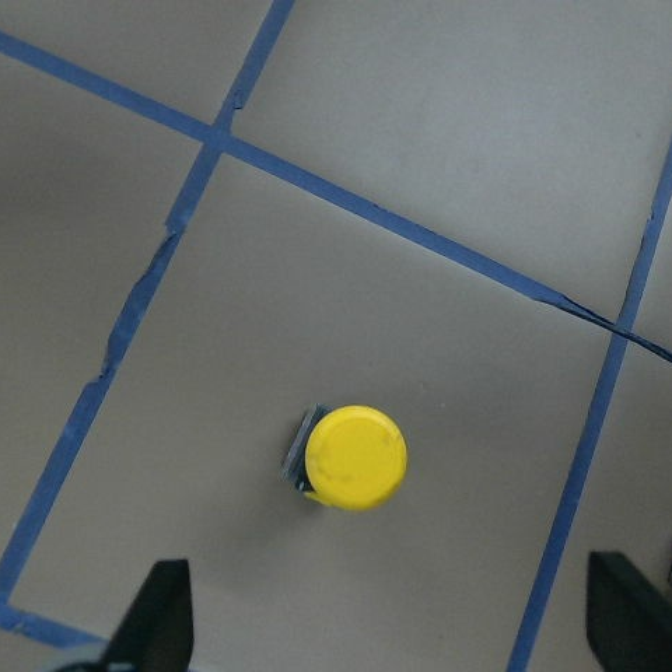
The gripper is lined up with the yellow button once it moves 0.5 centimetres left and 0.9 centimetres up.
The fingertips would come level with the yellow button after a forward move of 8.1 centimetres.
